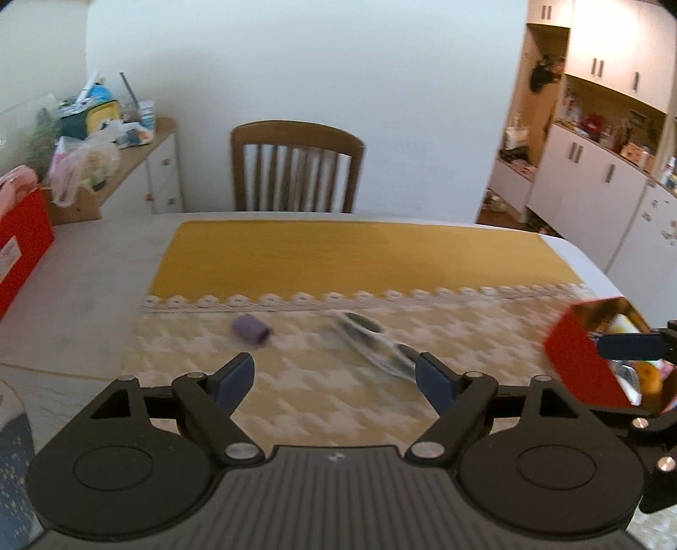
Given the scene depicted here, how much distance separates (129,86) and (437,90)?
104.6 centimetres

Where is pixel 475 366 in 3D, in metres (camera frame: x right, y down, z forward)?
(0.142, 0.085, 0.292)

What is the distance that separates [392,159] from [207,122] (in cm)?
68.6

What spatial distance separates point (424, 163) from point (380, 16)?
1.970 ft

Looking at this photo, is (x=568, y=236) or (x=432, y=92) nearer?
(x=432, y=92)

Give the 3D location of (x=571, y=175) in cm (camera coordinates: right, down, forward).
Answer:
(174.5, -79.1, 176.5)

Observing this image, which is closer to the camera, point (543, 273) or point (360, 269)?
point (360, 269)

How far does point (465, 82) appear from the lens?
0.946 meters

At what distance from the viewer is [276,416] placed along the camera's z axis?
0.765 ft

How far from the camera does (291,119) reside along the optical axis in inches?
37.65

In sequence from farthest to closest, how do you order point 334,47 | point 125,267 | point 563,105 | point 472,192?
1. point 563,105
2. point 472,192
3. point 334,47
4. point 125,267

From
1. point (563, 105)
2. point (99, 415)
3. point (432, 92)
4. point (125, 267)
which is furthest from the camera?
point (563, 105)

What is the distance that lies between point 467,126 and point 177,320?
1.228 meters

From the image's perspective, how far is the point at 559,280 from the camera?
0.436 metres

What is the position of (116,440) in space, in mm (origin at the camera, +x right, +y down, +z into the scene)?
(-50, 36, 52)

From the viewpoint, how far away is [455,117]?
1.041 metres

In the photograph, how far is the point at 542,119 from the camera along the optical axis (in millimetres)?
2175

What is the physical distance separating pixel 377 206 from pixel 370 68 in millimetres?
552

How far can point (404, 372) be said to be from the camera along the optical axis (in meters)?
0.273

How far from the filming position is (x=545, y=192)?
206.8cm

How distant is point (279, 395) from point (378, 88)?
3.418 ft

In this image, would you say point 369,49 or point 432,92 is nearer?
point 369,49

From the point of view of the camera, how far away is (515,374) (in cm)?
28.6
